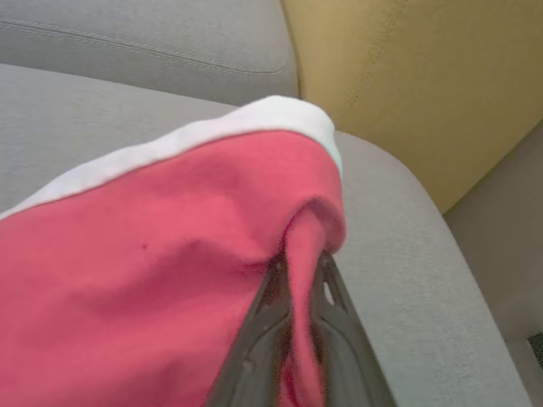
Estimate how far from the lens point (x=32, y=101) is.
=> 25.7 centimeters
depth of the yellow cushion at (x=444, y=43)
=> 36.2 centimeters
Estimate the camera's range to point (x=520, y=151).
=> 50.4 centimeters
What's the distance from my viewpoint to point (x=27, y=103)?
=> 25.4 centimeters
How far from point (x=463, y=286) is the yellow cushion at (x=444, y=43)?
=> 25.7 centimeters
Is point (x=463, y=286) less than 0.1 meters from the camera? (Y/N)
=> N
